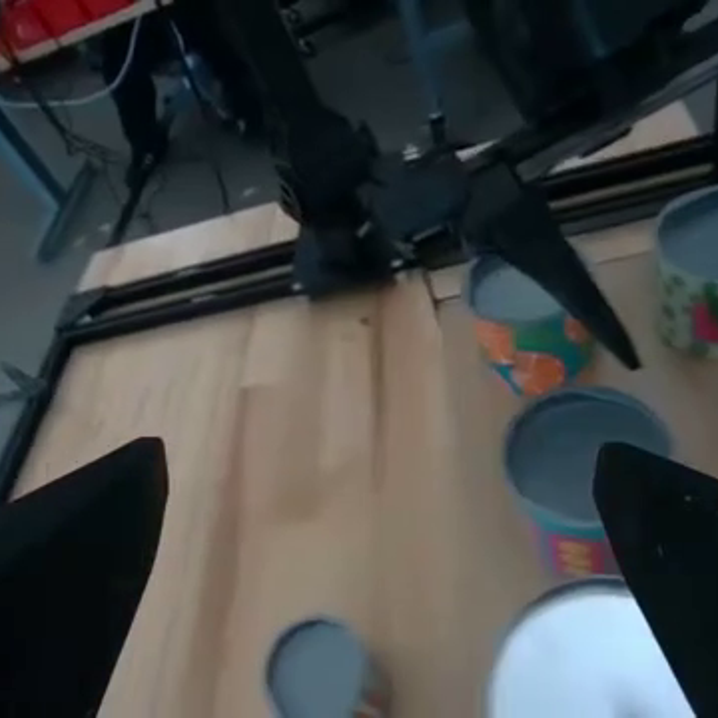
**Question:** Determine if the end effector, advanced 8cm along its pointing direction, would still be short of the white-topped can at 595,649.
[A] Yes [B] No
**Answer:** B

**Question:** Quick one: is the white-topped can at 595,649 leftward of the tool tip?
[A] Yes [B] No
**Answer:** B

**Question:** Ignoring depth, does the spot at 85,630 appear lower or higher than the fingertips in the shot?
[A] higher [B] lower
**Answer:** B

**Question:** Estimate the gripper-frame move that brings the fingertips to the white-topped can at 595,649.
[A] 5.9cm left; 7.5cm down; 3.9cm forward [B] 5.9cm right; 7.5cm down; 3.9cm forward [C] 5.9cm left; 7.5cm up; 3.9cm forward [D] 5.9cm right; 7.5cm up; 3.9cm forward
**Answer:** B

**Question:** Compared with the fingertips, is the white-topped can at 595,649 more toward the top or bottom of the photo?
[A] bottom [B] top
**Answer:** A

